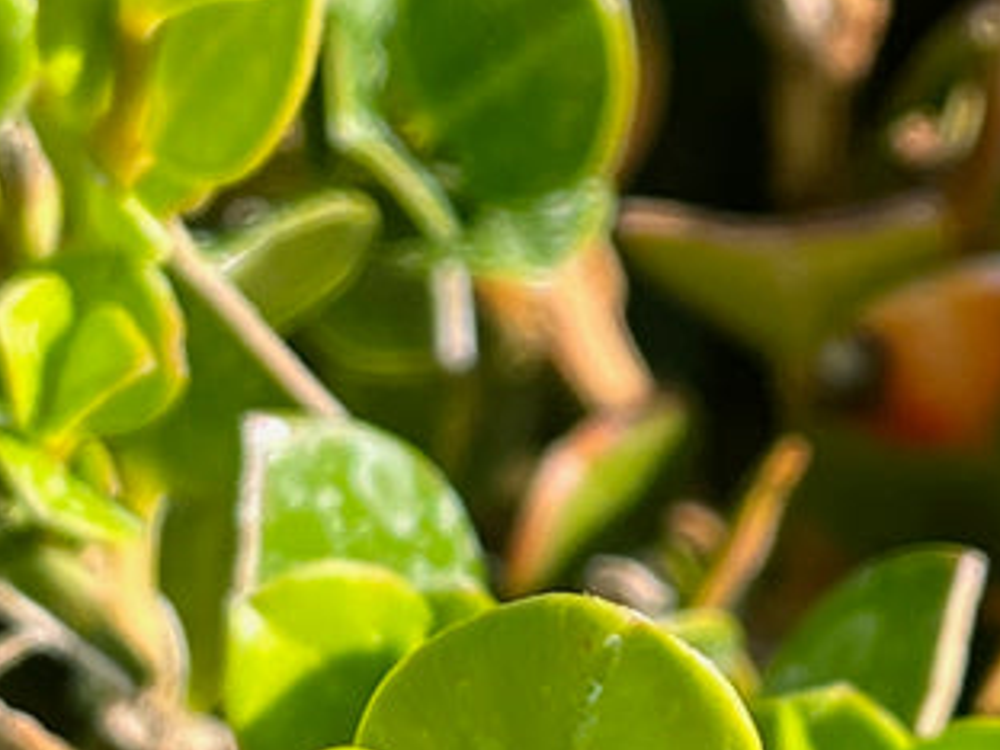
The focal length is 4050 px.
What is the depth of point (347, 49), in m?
0.196
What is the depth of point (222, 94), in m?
0.180
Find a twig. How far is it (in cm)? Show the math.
Position in the image: (248, 325)
Endpoints: (168, 225), (334, 418)
Apparent size = √((334 − 168)² + (418 − 225)²) = 255 px
Physical size ≈ 1.2 cm
Depth = focal length × physical size / apparent size = 4050 × 1.2 / 255 = 19.1 cm
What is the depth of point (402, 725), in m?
0.170
